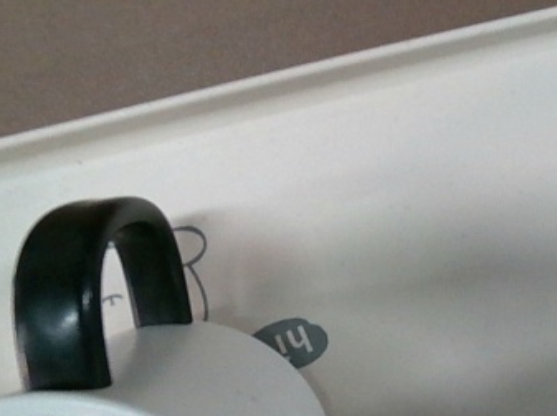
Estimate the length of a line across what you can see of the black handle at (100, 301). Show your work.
Actual span ~ 3.5 cm
Edges: (90, 202), (110, 384)
Span in the image = sqrt((110 - 90)**2 + (384 - 202)**2) = 183 px
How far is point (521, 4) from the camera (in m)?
0.192
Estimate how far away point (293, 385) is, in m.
0.161
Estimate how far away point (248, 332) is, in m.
0.198
